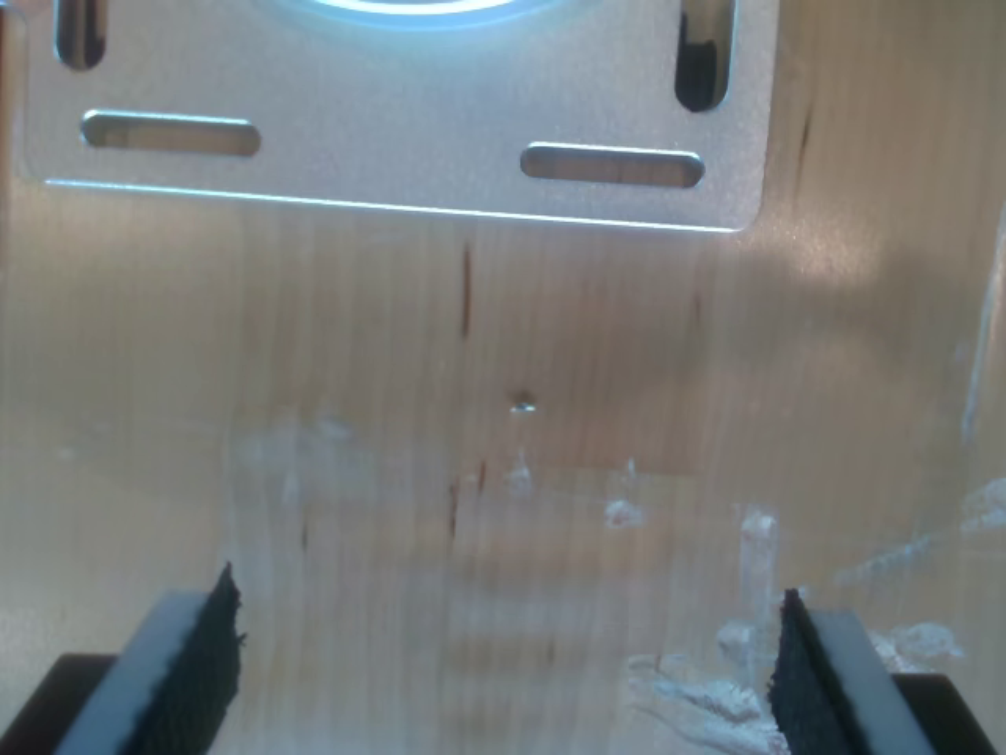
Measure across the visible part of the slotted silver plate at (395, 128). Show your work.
True span ≈ 12.9 cm
Opposite edges: (25, 116), (769, 116)
Span in pixels = 769 - 25 = 744 px
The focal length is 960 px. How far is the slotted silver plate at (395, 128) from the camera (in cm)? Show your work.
Distance = focal length × true span / span in pixels = 960 × 12.9 / 744 = 16.6 cm
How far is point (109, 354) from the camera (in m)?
0.179
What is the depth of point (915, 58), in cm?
16.8
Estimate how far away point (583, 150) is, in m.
0.166
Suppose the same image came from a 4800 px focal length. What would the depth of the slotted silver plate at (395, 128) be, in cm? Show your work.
Distance = focal length × true span / span in pixels = 4800 × 12.9 / 744 = 83.2 cm
